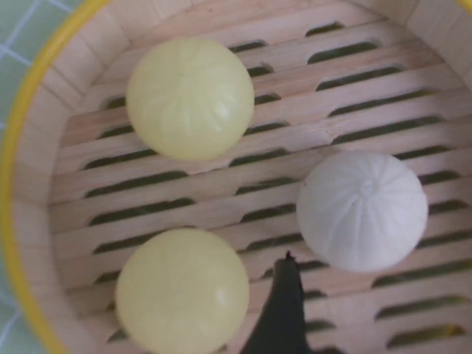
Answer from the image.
Query: How much is the width of the white bun at [362, 211]? In meters, please. Roughly is fine. Just the number.
Result: 0.05
Query: Which is further into the scene, the slats at [253, 171] or the white bun at [362, 211]?
Result: slats
